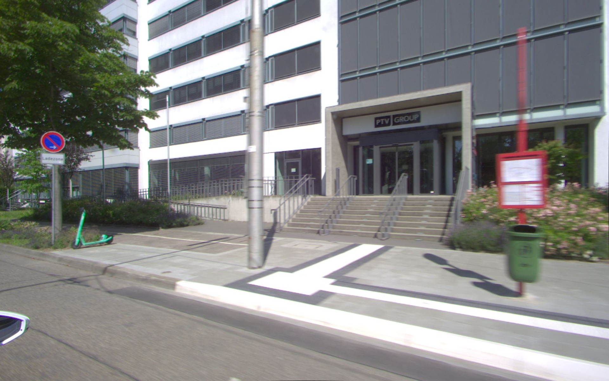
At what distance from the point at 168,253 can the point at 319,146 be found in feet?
40.4

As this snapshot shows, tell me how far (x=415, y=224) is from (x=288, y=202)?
21.4ft

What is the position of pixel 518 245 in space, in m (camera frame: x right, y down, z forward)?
(2.78, 0.62, 4.05)

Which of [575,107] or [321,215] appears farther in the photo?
[575,107]

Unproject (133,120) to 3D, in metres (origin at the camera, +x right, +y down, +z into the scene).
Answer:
(-6.43, -2.72, 11.68)

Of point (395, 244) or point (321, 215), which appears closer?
point (395, 244)

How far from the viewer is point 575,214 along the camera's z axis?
290 inches

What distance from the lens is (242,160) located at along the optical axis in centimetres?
2190

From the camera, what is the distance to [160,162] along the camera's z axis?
26.8m

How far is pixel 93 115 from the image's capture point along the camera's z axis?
11.6m

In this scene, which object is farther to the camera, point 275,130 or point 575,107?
point 275,130

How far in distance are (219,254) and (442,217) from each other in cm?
692

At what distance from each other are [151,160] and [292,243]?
22935 millimetres

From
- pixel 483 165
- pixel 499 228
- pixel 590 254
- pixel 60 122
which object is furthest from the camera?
pixel 483 165

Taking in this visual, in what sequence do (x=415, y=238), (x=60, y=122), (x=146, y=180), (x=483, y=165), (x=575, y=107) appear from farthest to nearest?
(x=146, y=180) → (x=483, y=165) → (x=575, y=107) → (x=60, y=122) → (x=415, y=238)

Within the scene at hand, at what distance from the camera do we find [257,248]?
6.17 m

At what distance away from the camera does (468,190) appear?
36.8ft

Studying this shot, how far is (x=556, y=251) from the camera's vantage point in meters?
6.44

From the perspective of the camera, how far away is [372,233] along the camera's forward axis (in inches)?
400

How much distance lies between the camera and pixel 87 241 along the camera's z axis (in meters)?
9.43

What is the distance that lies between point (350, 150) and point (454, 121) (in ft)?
19.8

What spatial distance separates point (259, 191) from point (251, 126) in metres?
1.25

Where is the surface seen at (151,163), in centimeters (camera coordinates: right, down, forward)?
(-1357, -284, 2754)
